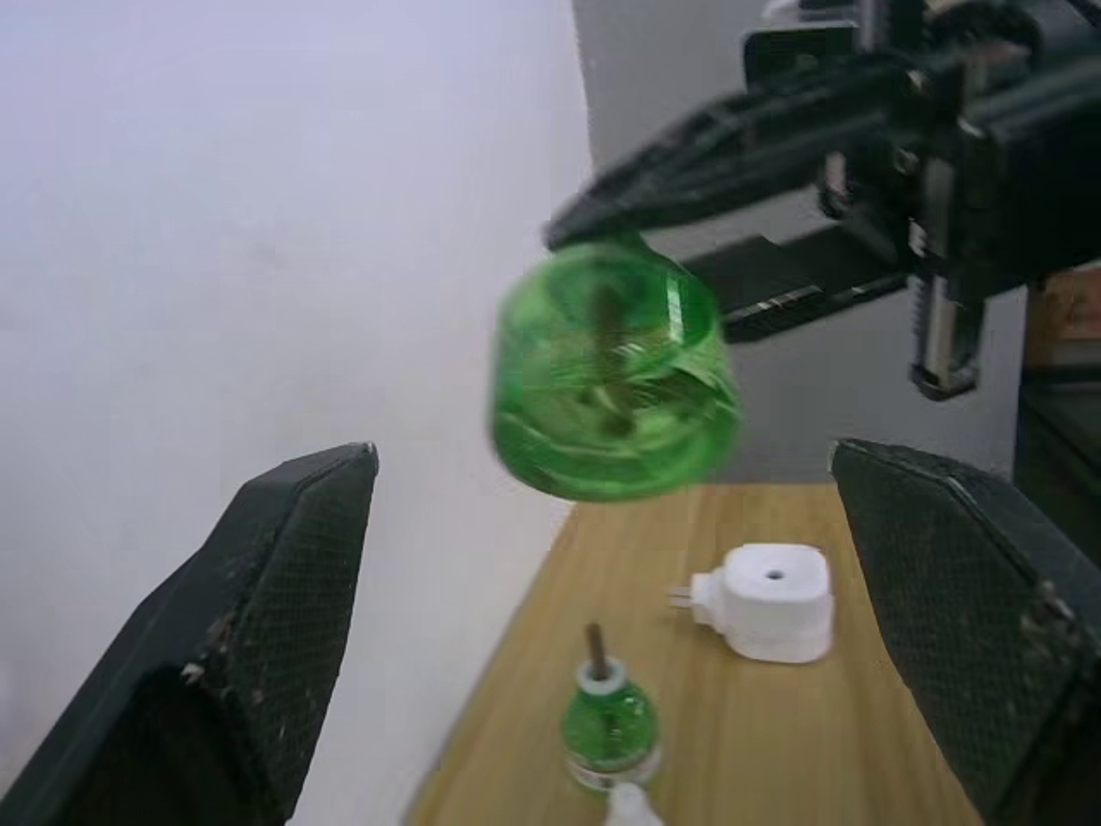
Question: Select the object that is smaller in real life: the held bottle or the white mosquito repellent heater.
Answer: The held bottle.

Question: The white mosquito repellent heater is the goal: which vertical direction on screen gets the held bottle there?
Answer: Down.

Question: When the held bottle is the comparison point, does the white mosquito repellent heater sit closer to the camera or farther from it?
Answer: Farther.

